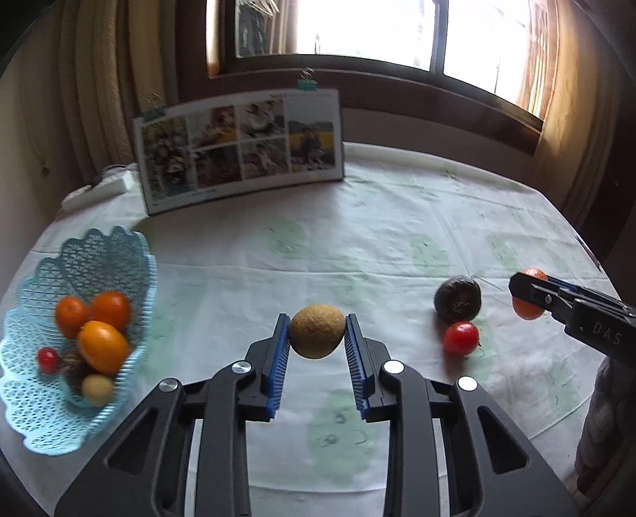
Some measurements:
Prompt: please estimate depth for the spot at pixel column 479, row 109
I need it in cm. Digits only.
Response: 54.1

Prompt: I'd like to know the distance between the spot at pixel column 230, row 297 and the spot at pixel column 412, row 261. I need it in cm. Digits only.
Response: 17.7

Prompt: How much farther into the scene does the spot at pixel column 371, row 59 lie than the spot at pixel column 432, row 229, in cm? Digits only.
Response: 29.6

Prompt: Distance between the spot at pixel column 479, row 109 and the spot at pixel column 260, row 233 please
I need it in cm. Digits only.
Response: 79.6

Prompt: I wonder if the spot at pixel column 412, row 261 is further away from the camera than the spot at pixel column 230, row 297. (Y/N)
Response: Y

Prompt: Give the 3D distance separating the spot at pixel column 432, row 229 and the spot at pixel column 396, row 275. I need it in cm. Digits only.
Response: 10.2

